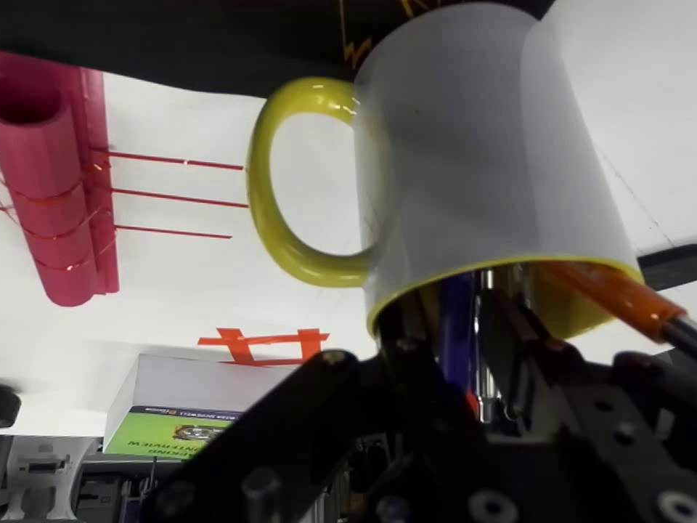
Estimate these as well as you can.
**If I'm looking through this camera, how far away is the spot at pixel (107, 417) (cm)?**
62.8

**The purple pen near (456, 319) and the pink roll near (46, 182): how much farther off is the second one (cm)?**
4.2

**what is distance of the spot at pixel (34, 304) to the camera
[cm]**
34.9

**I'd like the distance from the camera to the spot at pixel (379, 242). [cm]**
14.8

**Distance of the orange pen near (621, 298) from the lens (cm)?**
12.0

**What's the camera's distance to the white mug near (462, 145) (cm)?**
13.9

